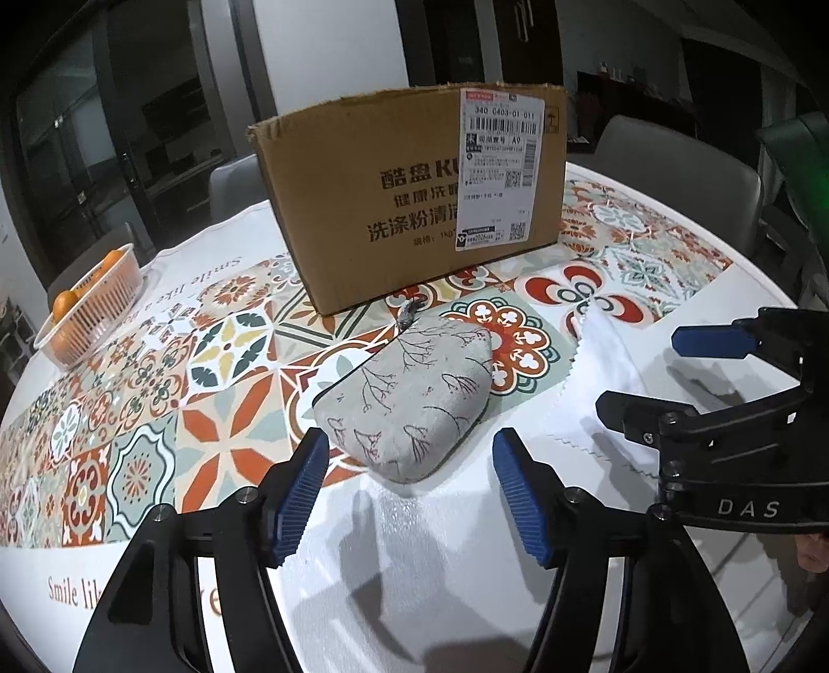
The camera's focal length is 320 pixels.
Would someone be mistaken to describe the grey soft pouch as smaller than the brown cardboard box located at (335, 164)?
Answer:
No.
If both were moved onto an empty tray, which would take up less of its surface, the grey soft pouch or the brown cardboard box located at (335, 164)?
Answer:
The grey soft pouch.
